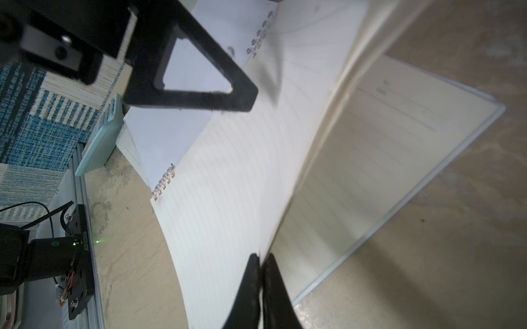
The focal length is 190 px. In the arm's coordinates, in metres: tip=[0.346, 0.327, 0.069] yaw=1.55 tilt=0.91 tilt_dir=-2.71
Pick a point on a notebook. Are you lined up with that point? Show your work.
Notebook: pixel (399, 159)
Spot straight below the gripper: (296, 256)
Gap right in the picture: about 0.074 m
Gap up in the picture: about 0.058 m
Picture right, in the arm's axes = (cos(yaw), sin(yaw)) = (cos(1.55), sin(1.55)) = (0.021, 1.000)
Picture up, in the arm's axes = (-sin(yaw), cos(yaw)) = (-1.000, 0.021)
Move = gap right * picture right + gap up * picture up = 0.074 * (0.021, 1.000) + 0.058 * (-1.000, 0.021) = (-0.056, 0.075) m
Goal = tip + move = (0.346, 0.327) + (-0.056, 0.075) = (0.290, 0.402) m
Length of the move = sqrt((-0.056)^2 + 0.075^2) = 0.094 m
Lined up (within 0.02 m)? 0.094 >= 0.02, so no
